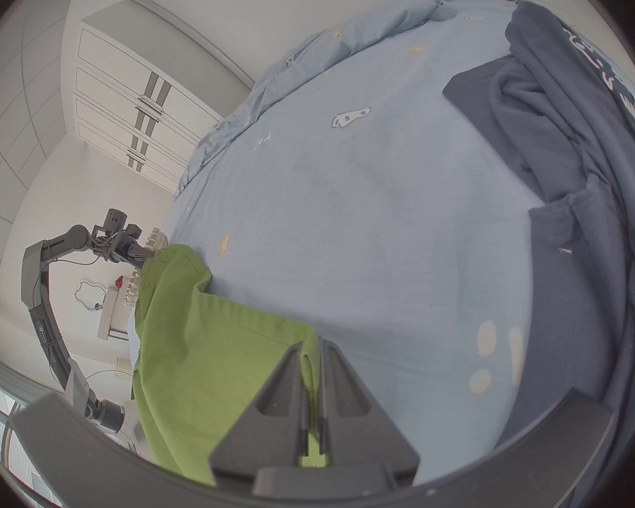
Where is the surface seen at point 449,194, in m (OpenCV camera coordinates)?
(0.082, -0.036, 0.099)

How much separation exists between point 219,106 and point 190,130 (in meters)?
0.327

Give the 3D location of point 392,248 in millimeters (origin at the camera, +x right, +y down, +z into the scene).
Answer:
(45, -3, 110)

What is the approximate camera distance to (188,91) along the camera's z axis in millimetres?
792

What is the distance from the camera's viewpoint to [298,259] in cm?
15.2

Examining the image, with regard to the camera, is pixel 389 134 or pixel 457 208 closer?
pixel 457 208

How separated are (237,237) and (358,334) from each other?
0.194 metres

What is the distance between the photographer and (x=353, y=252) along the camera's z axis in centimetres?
12.5

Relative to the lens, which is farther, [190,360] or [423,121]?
[190,360]

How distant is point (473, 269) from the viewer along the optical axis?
7.9 cm

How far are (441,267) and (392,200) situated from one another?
0.185 ft

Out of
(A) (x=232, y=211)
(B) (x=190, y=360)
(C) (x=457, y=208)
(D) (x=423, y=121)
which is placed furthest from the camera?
(A) (x=232, y=211)

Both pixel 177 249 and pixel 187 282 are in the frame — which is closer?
pixel 187 282

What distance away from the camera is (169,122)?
99.5cm

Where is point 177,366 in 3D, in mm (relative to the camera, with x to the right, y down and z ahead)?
(-153, 126, 156)

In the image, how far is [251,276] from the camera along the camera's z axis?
0.181m

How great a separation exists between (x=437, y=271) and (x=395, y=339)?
4.2 centimetres

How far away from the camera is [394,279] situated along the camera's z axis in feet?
0.335

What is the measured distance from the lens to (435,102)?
0.416 feet

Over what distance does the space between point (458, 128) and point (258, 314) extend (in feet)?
0.682

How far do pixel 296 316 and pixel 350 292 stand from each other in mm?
44

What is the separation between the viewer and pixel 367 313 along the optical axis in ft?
0.341

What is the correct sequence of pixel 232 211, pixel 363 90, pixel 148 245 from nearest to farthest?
pixel 363 90 → pixel 232 211 → pixel 148 245
